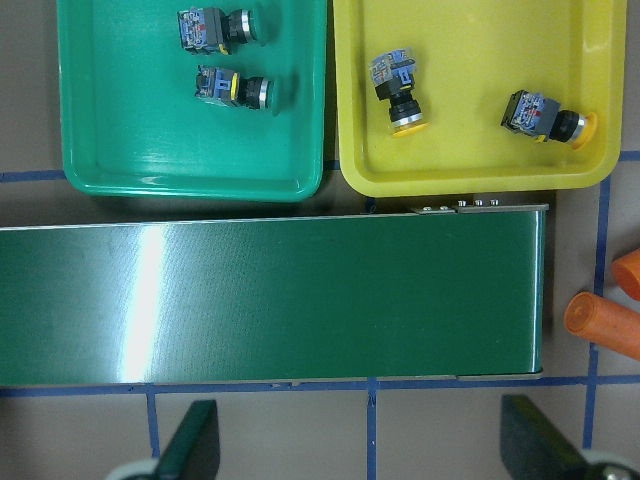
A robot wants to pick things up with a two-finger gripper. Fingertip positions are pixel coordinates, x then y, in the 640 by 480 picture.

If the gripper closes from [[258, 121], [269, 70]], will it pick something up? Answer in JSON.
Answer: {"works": true}

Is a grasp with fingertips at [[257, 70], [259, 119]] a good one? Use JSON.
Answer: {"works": true}

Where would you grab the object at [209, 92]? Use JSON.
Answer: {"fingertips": [[236, 118], [245, 65]]}

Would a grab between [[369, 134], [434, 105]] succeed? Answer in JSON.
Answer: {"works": true}

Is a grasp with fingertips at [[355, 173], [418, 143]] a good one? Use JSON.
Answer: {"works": false, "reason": "slips"}

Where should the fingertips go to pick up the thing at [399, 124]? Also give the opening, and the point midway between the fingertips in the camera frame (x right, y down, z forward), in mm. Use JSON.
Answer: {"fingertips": [[367, 105], [423, 88]], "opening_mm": 56, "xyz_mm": [67, -136, 449]}

